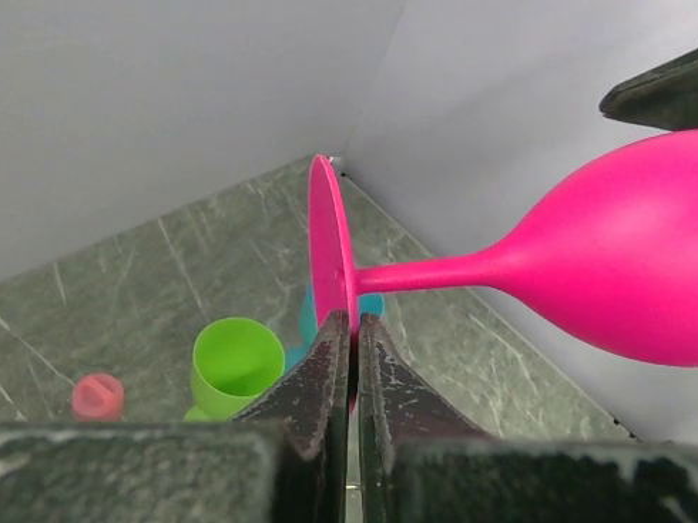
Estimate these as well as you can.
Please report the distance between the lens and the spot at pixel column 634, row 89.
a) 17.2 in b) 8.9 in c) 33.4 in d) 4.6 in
b
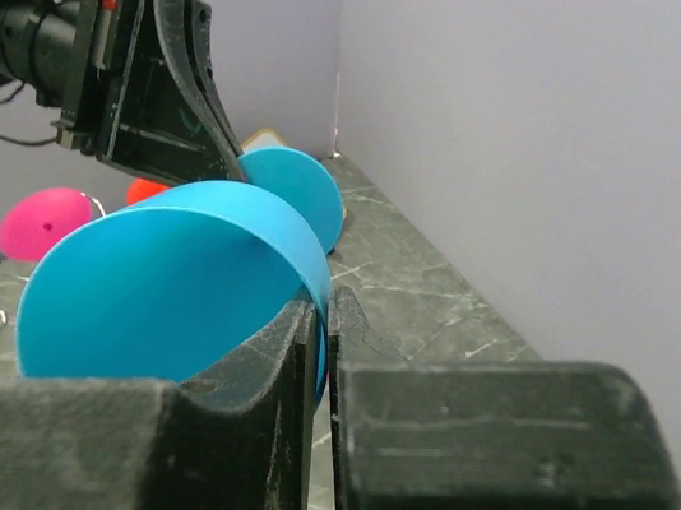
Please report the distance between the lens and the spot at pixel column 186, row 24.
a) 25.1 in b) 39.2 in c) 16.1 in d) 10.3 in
d
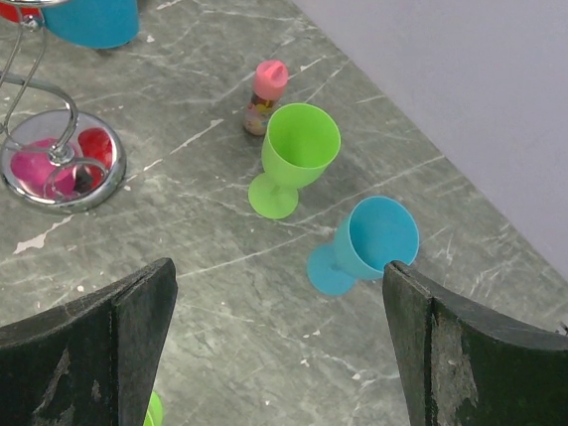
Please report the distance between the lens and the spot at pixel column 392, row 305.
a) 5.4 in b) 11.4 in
a
